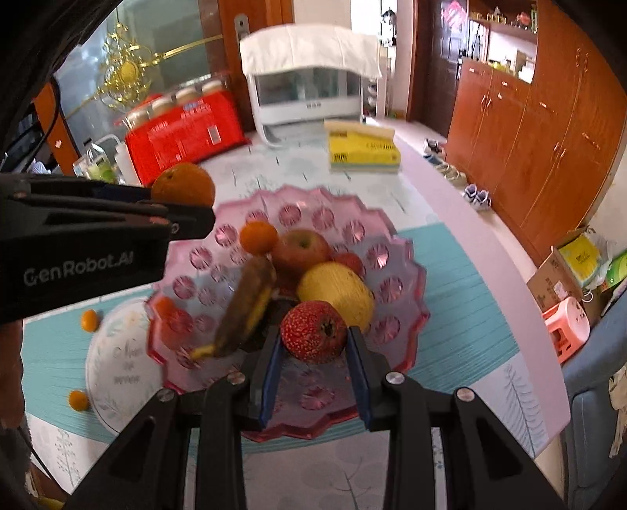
How far does the camera sit from the bowl in centimetres?
Answer: I'd say 20.6cm.
the depth at the red package in centimetres?
Answer: It's roughly 43.6cm from the lens.
closer to camera: the yellow pear or the red bumpy fruit?
Answer: Closer: the red bumpy fruit
I want to know how far the yellow book is from the camera. (Unit: centimetres)
Answer: I'd estimate 39.2cm.
Say the depth of the browned banana. (Unit: centimetres)
Answer: About 17.5cm.
